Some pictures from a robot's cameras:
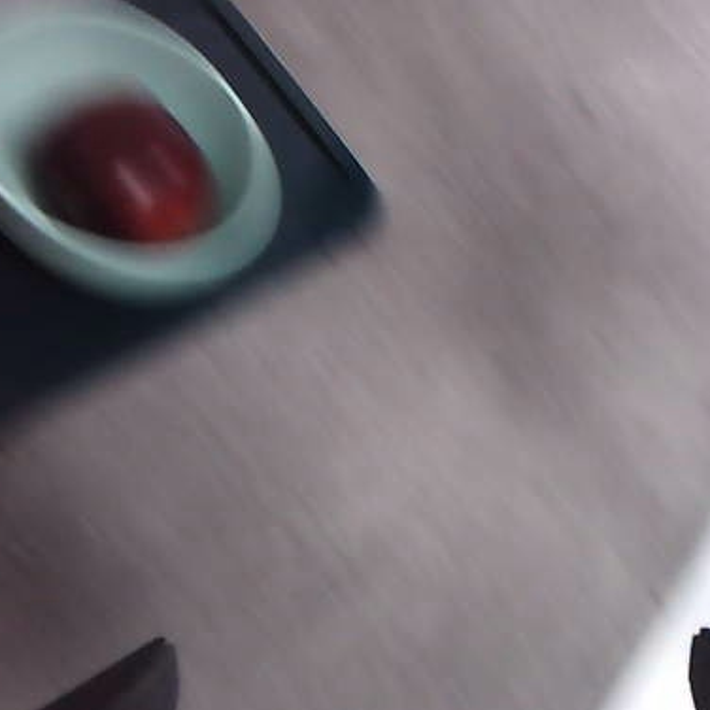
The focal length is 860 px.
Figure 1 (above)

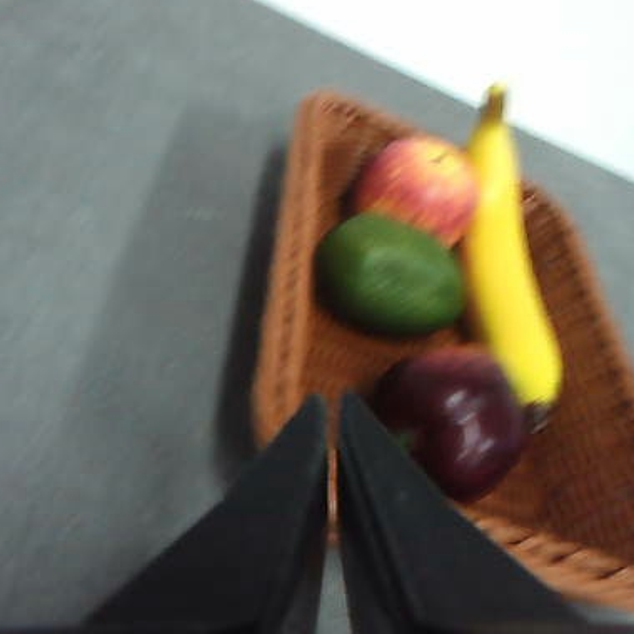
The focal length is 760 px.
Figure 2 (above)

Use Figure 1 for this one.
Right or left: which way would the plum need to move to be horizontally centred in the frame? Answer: Right
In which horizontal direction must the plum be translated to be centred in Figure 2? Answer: Left
